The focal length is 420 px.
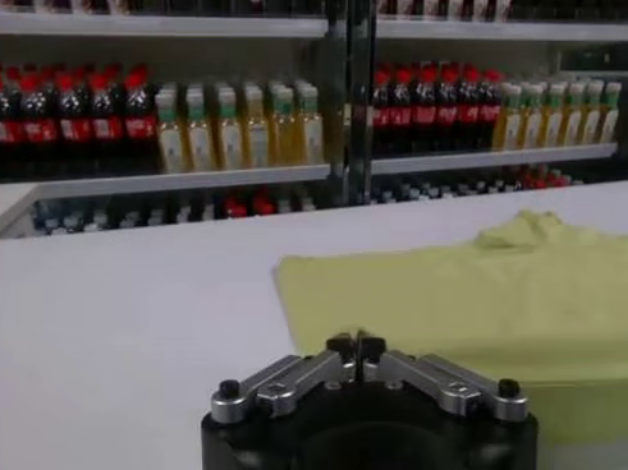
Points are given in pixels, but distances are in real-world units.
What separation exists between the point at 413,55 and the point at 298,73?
0.414 metres

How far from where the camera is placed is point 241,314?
0.420 meters

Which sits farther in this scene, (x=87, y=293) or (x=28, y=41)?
(x=28, y=41)

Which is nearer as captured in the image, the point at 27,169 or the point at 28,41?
the point at 27,169

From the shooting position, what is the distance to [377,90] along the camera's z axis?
1.144 meters

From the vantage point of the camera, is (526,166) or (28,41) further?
(526,166)

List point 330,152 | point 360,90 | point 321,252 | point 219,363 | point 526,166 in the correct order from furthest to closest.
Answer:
1. point 526,166
2. point 330,152
3. point 360,90
4. point 321,252
5. point 219,363

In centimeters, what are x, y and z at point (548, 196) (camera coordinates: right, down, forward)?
(41.5, -6.9, 73.1)

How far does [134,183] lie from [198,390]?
847 mm

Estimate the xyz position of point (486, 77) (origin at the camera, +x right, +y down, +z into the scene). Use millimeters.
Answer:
(506, -462, 1219)

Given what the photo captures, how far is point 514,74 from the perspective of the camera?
4.854 ft

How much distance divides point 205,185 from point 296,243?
0.617 meters

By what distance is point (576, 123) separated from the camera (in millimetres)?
1307

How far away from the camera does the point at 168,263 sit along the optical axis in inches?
20.29

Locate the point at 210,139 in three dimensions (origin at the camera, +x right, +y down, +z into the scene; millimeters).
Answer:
(-264, -243, 1091)

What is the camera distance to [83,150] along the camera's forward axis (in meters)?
1.035

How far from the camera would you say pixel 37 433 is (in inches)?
11.64

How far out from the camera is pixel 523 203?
0.697m

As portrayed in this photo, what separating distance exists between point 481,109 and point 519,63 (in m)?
0.502

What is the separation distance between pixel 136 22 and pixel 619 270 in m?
1.022

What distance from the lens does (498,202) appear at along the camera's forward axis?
69.5cm

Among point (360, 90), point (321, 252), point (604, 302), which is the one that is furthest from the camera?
point (360, 90)

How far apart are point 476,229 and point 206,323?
0.401 meters
